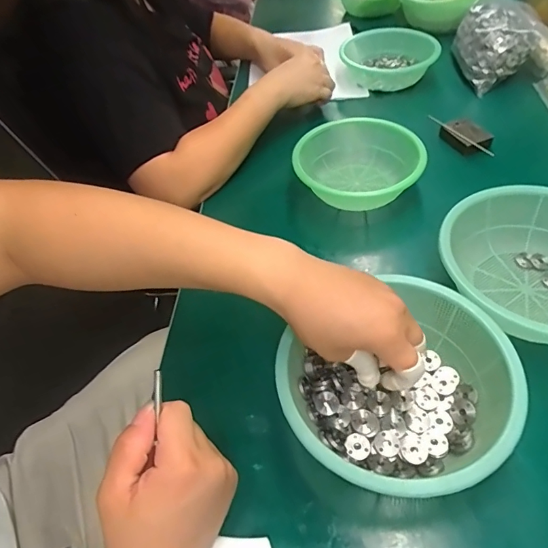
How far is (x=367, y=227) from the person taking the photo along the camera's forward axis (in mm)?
581

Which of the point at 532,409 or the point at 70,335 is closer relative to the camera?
the point at 532,409

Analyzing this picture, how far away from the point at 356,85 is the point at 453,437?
63.0cm

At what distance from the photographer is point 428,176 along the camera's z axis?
664mm

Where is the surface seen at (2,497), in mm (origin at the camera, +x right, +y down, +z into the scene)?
(-307, 252, 509)

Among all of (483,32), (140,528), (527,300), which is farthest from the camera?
(483,32)

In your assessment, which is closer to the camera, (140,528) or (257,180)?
(140,528)

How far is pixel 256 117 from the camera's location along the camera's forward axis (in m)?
0.651

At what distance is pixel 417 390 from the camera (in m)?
0.404

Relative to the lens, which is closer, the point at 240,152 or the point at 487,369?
the point at 487,369

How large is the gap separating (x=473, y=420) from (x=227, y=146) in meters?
0.454

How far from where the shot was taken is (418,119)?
746 millimetres

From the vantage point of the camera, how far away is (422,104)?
2.491 ft

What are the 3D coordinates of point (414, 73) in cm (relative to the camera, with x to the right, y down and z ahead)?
(24.0, -34.2, 74.8)

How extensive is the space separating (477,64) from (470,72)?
0.021 meters

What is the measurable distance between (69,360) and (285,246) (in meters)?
0.443

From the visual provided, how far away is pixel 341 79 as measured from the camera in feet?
2.639

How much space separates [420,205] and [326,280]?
301 millimetres

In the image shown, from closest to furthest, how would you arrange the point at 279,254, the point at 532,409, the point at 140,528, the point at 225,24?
the point at 140,528 < the point at 279,254 < the point at 532,409 < the point at 225,24

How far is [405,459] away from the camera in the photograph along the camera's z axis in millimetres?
367

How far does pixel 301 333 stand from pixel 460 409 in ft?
0.531

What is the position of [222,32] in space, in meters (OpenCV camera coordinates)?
(-0.108, -0.507, 0.908)

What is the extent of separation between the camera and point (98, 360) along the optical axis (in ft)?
2.191
